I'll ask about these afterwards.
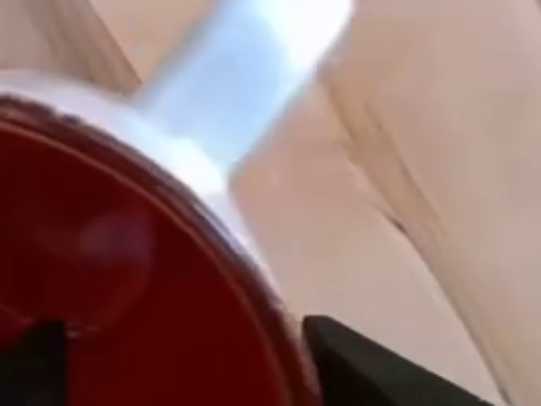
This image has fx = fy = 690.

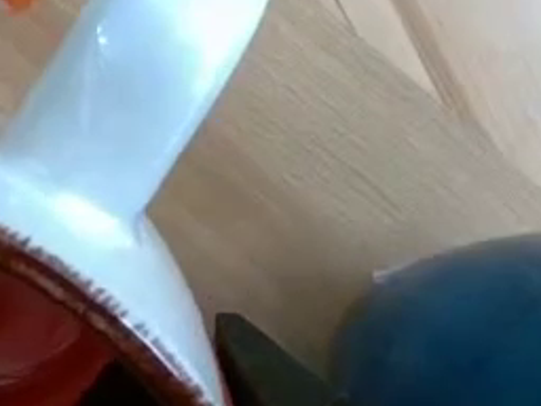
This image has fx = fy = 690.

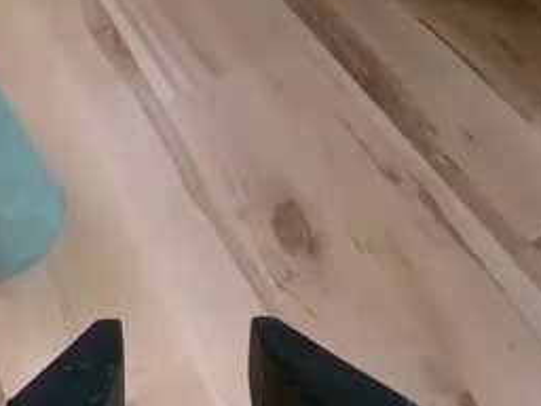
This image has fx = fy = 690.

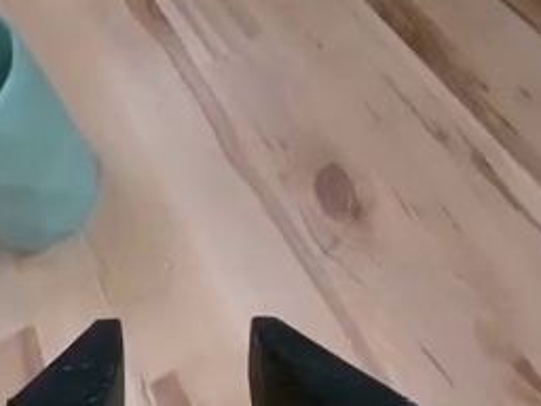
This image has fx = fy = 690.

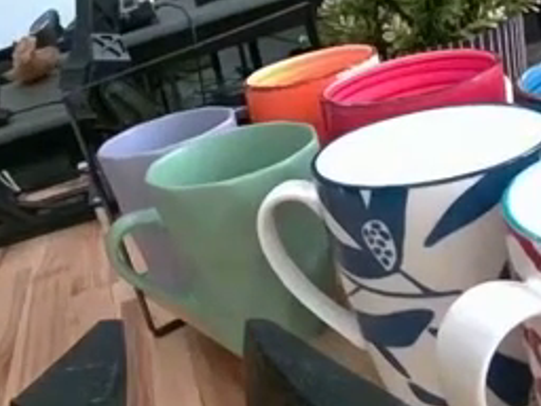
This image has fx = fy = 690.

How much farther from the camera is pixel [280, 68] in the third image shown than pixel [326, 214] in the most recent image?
0.103 metres
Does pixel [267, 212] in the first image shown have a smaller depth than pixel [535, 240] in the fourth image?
Yes
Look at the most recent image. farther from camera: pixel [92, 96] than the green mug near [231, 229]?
Yes
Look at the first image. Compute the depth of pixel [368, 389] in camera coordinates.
About 0.085 metres
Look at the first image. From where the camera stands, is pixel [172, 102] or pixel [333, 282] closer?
Pixel [172, 102]
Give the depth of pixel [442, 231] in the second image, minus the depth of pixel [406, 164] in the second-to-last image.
-0.128 metres
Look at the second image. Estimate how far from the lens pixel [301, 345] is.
About 0.179 metres
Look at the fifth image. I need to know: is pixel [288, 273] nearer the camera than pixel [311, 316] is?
Yes
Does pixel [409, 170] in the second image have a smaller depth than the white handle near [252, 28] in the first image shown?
No
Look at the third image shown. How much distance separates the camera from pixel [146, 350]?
About 0.303 metres
